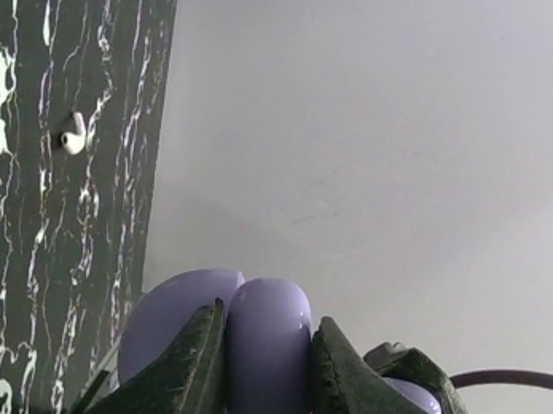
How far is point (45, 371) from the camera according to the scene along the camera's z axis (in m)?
0.486

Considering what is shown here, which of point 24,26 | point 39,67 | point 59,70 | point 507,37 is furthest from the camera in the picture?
point 507,37

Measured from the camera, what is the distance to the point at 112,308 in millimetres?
666

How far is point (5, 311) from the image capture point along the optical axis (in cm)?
39.3

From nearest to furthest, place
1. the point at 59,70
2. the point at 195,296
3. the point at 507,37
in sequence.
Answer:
the point at 195,296 → the point at 59,70 → the point at 507,37

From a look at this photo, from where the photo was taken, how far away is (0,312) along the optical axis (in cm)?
38.5

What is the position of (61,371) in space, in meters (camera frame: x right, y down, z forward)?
(-0.185, 0.142, 0.529)

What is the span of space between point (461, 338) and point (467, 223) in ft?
0.515

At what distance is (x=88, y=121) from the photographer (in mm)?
486

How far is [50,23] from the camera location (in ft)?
1.263

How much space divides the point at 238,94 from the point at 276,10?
0.107 meters

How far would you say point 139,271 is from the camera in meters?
0.765

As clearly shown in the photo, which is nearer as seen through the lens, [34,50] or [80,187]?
[34,50]

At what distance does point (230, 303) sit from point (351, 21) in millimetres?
647

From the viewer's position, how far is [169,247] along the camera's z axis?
2.670ft

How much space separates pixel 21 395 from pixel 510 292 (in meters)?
0.602

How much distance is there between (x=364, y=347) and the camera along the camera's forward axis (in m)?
0.828

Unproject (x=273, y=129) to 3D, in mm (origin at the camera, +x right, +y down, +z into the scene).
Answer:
(-4, -94, 769)

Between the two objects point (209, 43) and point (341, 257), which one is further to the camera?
point (341, 257)

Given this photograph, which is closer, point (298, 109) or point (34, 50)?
point (34, 50)

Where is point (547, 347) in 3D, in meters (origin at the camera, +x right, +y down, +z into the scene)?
(0.357, 0.186, 0.812)

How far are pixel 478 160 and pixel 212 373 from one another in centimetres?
71.0

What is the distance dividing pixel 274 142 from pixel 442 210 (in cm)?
22.4
